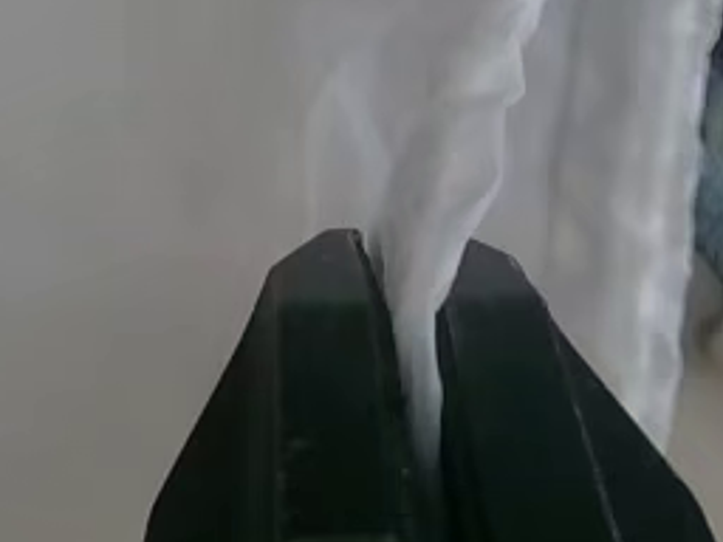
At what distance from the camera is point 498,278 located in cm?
7.7

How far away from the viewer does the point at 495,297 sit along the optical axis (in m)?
0.076

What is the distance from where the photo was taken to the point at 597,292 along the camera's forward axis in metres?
0.113

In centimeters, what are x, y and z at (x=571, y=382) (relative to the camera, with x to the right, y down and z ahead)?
(1.3, 0.7, 7.1)

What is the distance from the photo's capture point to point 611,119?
117mm

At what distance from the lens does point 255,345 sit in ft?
0.237

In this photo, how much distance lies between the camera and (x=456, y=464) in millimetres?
67

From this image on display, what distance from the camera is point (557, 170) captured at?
118mm

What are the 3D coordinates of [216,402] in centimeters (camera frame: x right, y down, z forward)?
(-0.9, 0.8, 7.0)

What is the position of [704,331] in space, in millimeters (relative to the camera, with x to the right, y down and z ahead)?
(76, 13, 257)

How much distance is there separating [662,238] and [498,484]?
0.058 meters

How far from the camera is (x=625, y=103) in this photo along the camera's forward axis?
117 millimetres

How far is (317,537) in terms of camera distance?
0.060m
